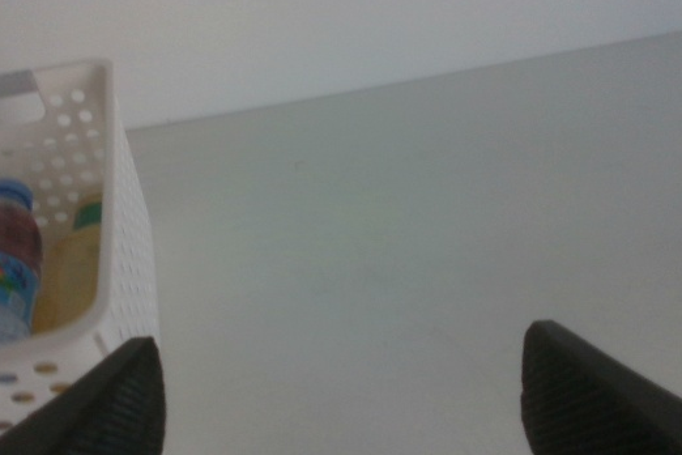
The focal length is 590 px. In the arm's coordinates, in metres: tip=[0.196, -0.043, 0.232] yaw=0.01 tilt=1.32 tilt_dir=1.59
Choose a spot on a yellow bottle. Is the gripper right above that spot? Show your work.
Yellow bottle: at (67, 272)
Going straight down, the gripper lands: below the picture
Error right in the picture: about -0.189 m
Error up in the picture: about 0.223 m
Picture right, in the arm's axes = (cos(yaw), sin(yaw)) = (cos(0.01), sin(0.01)) = (1.000, 0.010)
Picture up, in the arm's axes = (-sin(yaw), cos(yaw)) = (-0.010, 1.000)
Move = error right * picture right + error up * picture up = -0.189 * (1.000, 0.010) + 0.223 * (-0.010, 1.000) = (-0.191, 0.221) m
Goal = tip + move = (0.196, -0.043) + (-0.191, 0.221) = (0.005, 0.178) m
Length of the move = sqrt((-0.191)^2 + 0.221^2) = 0.292 m
Lined up (within 0.02 m)? 0.292 >= 0.02, so no
